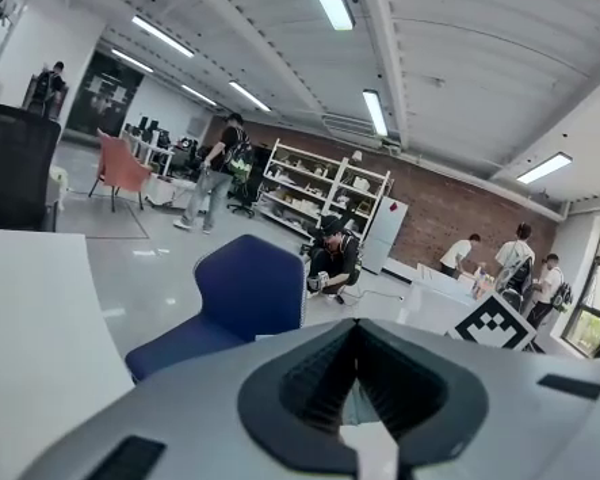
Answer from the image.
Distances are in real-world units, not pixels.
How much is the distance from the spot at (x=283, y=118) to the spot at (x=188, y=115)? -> 2.68 meters.
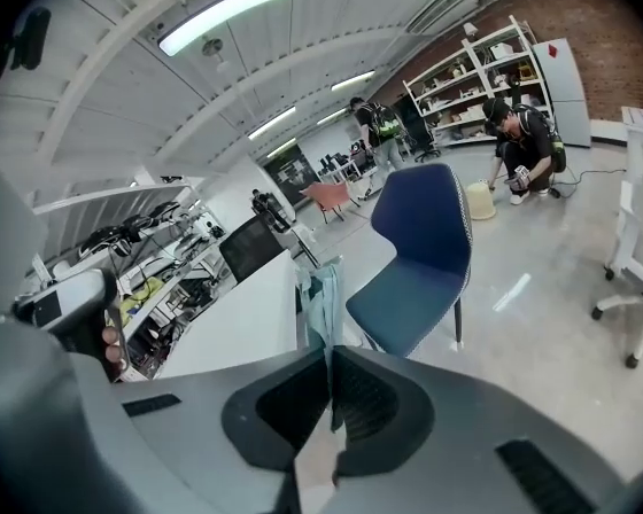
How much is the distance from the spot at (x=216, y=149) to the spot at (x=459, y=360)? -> 5.36 meters.
